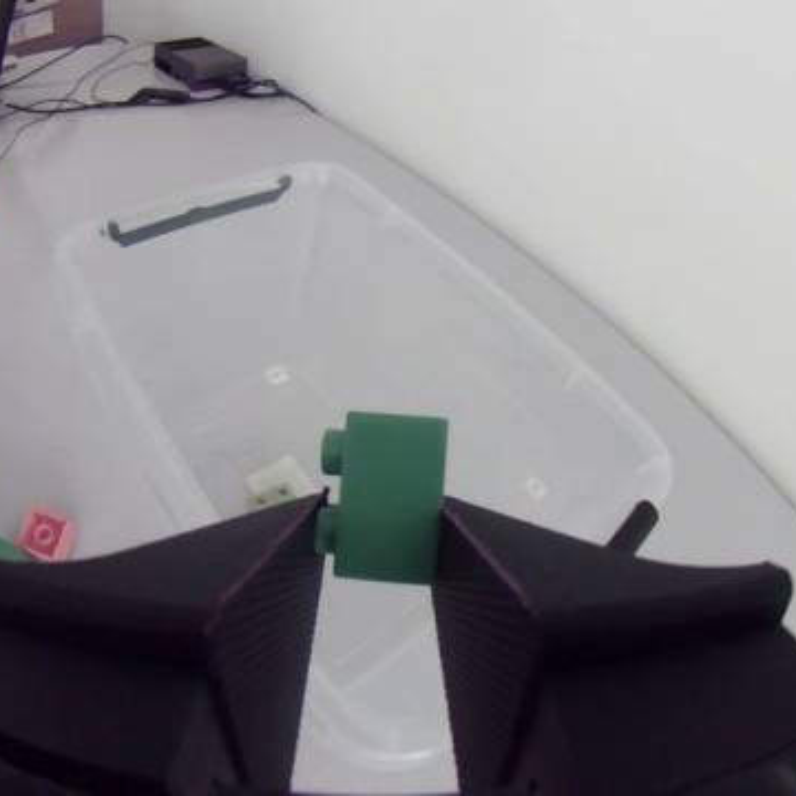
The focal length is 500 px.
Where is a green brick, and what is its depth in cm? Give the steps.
Pixel: (385, 496)
Edge pixels: (374, 579), (387, 414)
Span in pixels = √((387 - 374)² + (579 - 414)²) = 166 px
Real span ≈ 3.4 cm
Depth = focal length · real span / span in pixels = 500 · 3.4 / 166 = 10.2 cm
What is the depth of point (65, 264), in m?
0.205
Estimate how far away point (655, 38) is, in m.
0.373
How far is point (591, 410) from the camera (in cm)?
22.9
